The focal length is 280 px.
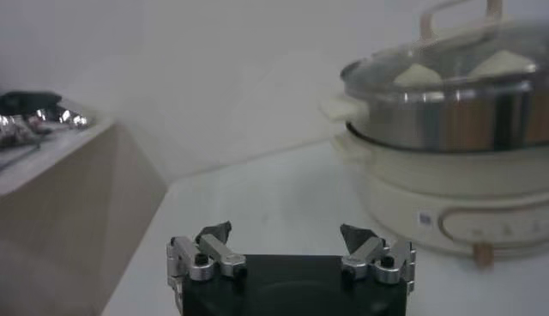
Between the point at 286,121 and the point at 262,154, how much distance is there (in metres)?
0.111

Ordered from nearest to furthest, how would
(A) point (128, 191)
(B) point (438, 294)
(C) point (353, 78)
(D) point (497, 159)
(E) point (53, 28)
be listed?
(D) point (497, 159), (B) point (438, 294), (C) point (353, 78), (E) point (53, 28), (A) point (128, 191)

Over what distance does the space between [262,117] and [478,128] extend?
0.516 meters

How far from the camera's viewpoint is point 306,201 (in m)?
0.527

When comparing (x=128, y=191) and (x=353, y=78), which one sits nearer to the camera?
(x=353, y=78)

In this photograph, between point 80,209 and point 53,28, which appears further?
point 80,209

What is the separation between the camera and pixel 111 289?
925mm

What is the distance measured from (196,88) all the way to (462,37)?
540 mm

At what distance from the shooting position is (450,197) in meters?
0.309

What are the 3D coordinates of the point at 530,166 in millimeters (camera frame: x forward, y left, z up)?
(264, -240, -7)

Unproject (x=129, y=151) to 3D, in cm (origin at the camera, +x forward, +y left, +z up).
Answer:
(73.1, 37.9, 2.0)

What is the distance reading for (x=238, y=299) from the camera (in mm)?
129

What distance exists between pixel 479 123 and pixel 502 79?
0.040 m

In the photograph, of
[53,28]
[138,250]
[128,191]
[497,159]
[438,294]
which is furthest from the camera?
[128,191]

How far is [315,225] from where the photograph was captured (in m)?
0.464

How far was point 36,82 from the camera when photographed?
644 millimetres

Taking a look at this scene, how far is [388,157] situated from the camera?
33.5cm

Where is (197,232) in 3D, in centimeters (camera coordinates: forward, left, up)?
(53.0, 14.7, -13.7)

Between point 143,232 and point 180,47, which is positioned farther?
point 143,232

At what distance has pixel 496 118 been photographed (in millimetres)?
245

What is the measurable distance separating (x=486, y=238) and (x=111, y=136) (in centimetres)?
77.5

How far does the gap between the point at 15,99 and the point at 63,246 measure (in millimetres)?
464

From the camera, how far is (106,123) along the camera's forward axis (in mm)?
655
